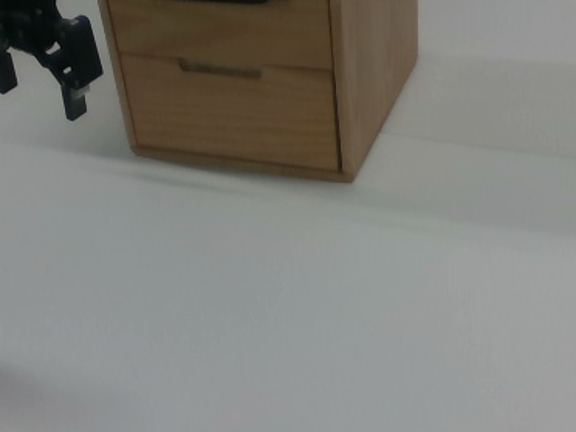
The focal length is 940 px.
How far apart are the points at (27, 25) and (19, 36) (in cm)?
1.2
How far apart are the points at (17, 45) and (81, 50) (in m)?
0.074
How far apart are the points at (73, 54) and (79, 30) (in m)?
0.022
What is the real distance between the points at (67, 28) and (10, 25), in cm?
7.3
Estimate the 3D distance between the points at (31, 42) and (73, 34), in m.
0.047
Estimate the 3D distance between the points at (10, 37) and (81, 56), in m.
0.082
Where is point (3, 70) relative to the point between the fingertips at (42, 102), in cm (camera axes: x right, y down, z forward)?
-3.9, -3.2, 0.6
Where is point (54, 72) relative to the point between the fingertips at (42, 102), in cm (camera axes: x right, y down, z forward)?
2.3, -2.4, -5.9
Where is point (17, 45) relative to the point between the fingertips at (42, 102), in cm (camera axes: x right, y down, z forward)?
-1.3, -4.9, -4.6
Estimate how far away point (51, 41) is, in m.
0.842
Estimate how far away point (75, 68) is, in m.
0.820
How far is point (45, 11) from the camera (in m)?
0.813
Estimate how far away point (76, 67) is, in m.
0.818
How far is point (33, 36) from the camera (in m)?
0.830
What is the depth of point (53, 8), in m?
0.820
